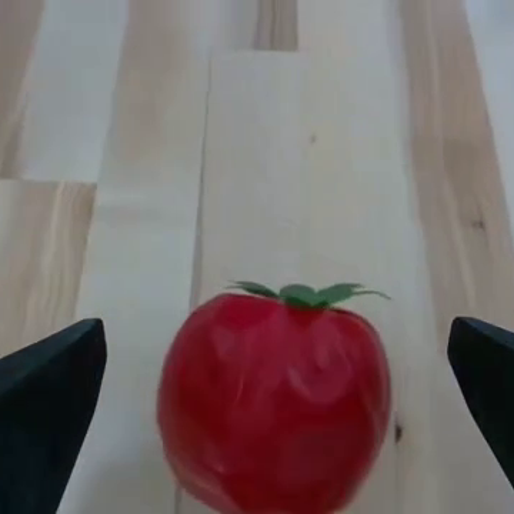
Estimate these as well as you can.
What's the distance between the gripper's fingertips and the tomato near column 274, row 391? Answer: 0.4in from the fingertips.
